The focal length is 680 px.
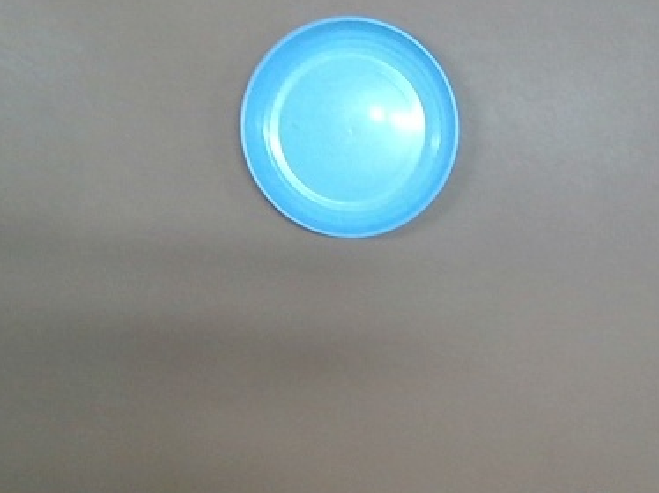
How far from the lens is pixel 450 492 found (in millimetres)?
679

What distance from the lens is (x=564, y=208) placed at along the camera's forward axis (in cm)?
63.2

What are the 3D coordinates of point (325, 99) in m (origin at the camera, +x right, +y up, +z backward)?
(-0.003, 0.136, -0.639)

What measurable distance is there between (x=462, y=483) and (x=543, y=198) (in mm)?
299

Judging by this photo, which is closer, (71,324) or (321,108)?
(321,108)

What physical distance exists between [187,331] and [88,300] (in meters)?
0.100

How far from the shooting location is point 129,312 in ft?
2.273

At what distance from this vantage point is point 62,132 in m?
0.679

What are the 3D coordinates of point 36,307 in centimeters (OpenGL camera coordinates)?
(-28.3, -6.0, -70.3)

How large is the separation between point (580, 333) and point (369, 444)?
238mm

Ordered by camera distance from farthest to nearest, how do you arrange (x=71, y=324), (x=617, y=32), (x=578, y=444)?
1. (x=71, y=324)
2. (x=578, y=444)
3. (x=617, y=32)

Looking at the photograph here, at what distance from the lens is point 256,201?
0.665m

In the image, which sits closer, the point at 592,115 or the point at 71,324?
the point at 592,115

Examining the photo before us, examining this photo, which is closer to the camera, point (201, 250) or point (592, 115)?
point (592, 115)

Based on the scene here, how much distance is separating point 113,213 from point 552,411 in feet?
1.540

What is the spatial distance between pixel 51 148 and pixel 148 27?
0.483 feet

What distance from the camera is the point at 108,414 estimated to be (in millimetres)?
709

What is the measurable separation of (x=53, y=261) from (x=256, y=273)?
196mm

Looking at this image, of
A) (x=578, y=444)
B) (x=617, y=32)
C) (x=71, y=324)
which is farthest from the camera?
(x=71, y=324)

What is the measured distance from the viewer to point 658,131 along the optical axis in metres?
0.613

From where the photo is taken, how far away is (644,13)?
602mm

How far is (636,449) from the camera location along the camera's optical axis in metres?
0.651

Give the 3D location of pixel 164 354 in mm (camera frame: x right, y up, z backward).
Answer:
(-160, -107, -694)
